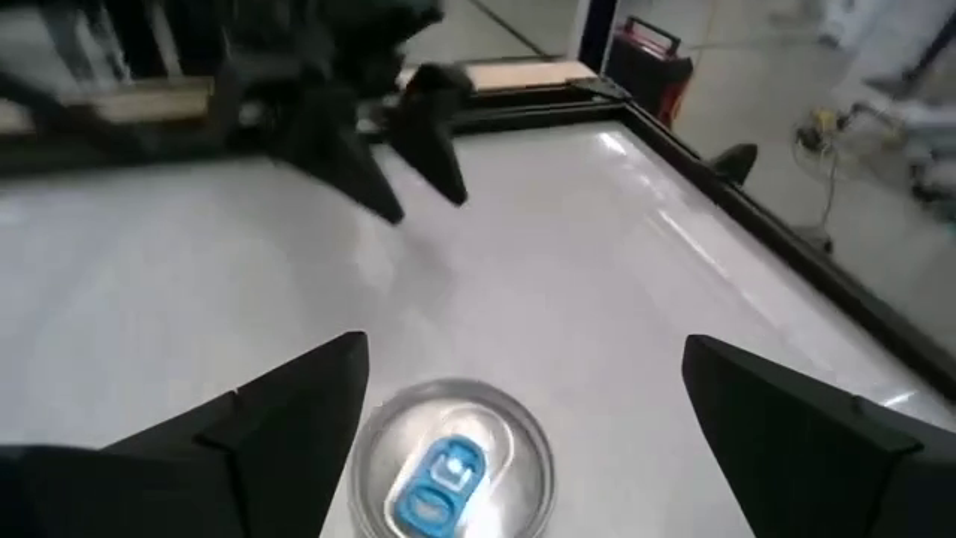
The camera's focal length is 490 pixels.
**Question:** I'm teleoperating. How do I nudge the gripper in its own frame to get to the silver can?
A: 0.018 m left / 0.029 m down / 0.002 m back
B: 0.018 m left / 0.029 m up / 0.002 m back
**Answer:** A

